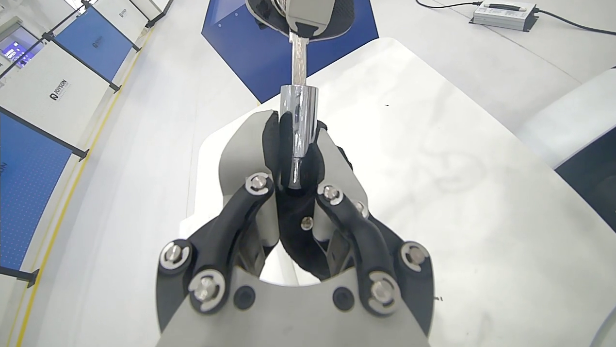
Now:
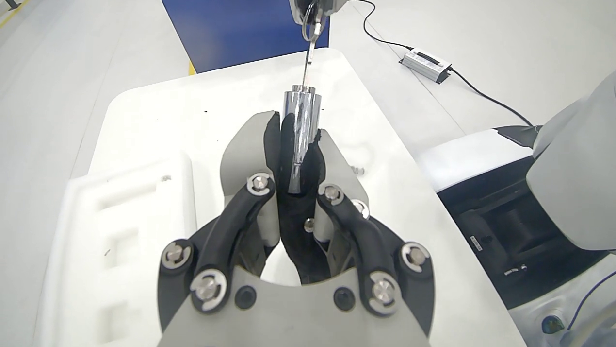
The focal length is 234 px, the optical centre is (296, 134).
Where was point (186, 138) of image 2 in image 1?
hidden
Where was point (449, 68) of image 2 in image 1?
[535, 9]
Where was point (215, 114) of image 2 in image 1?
hidden
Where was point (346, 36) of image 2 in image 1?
[399, 16]
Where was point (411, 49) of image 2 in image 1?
[479, 4]
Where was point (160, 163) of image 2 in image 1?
hidden
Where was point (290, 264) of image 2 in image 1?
hidden
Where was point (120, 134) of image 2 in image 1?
[212, 174]
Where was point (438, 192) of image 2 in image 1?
[557, 166]
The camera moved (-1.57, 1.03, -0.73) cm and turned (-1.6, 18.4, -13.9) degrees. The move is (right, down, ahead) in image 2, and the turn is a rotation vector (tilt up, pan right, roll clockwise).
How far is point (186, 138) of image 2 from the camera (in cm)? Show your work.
In image 1: hidden, so can't triangulate
Depth by eye: about 47.3 cm
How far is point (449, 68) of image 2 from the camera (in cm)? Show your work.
In image 1: (535, 9)
Lens distortion: too large to triangulate
Depth by eye: about 137.1 cm
